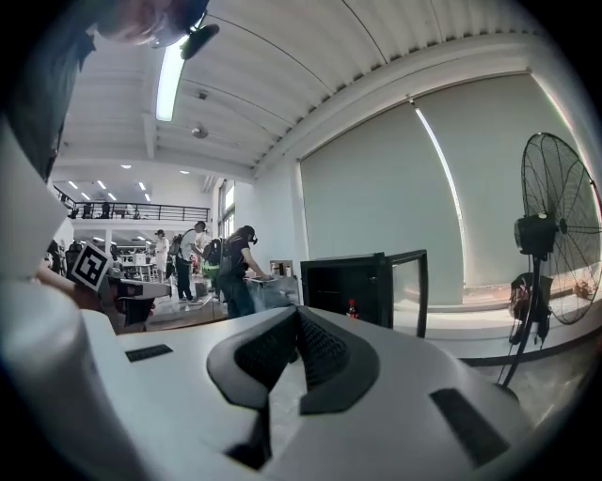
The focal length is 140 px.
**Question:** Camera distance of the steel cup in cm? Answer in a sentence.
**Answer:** I can't tell, because I don't see any steel cup.

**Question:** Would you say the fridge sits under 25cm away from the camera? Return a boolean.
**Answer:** False

